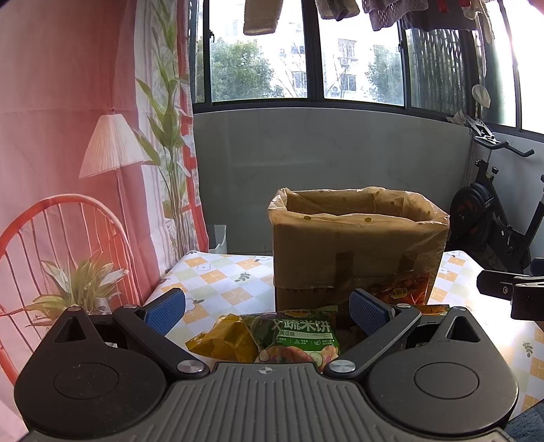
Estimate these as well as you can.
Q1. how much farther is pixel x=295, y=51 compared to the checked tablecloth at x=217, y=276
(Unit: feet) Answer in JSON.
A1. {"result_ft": 2.8}

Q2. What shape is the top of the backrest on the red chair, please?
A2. Curved, like an arch

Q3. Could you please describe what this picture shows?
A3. A black two-fingered gripper reaches towards a cardboard box and some crumpled, colourful packets on a checked surface, with a chair, a lamp, plants, an exercise bike and windows around them.

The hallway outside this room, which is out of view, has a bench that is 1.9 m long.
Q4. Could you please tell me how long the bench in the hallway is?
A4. 1.9 m

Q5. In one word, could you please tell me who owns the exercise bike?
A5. Unknown; the photo can't show who owns it.

